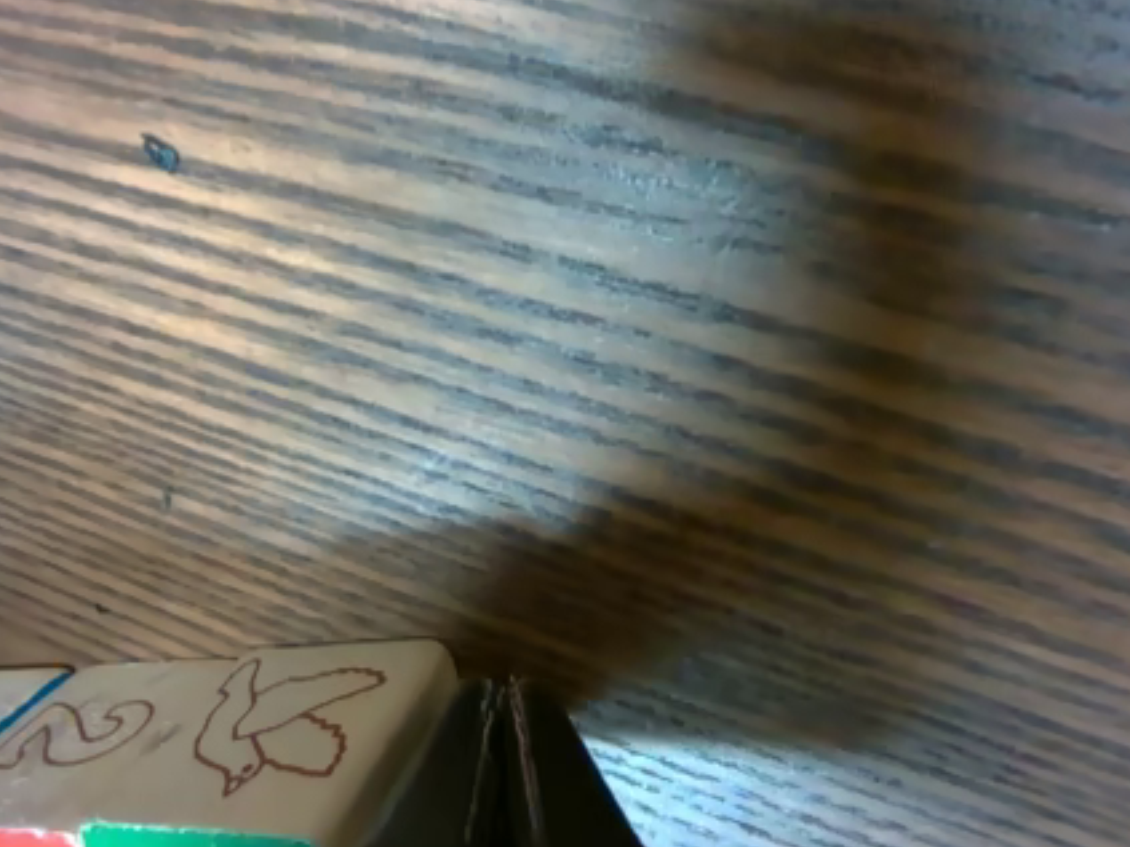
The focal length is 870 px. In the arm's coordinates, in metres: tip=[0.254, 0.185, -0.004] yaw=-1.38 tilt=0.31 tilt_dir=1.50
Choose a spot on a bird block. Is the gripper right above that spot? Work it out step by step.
Bird block: at (292, 717)
Going straight down, the gripper lands at: (508, 690)
Offset right in the picture ≈ -0.021 m
Offset up in the picture ≈ 0.000 m
Picture right, in the arm's axes = (cos(yaw), sin(yaw)) = (cos(-1.38), sin(-1.38)) = (0.190, -0.982)
Picture up, in the arm's axes = (-sin(yaw), cos(yaw)) = (0.982, 0.190)
Move = offset right × picture right + offset up × picture up = -0.021 × (0.190, -0.982) + 0.000 × (0.982, 0.190) = (-0.004, 0.021) m
New position = tip + move = (0.254, 0.185) + (-0.004, 0.021) = (0.250, 0.206) m
Length of the move = √((-0.004)² + 0.021²) = 0.021 m
Lined up (within 0.02 m)? 0.021 ≥ 0.02, so no
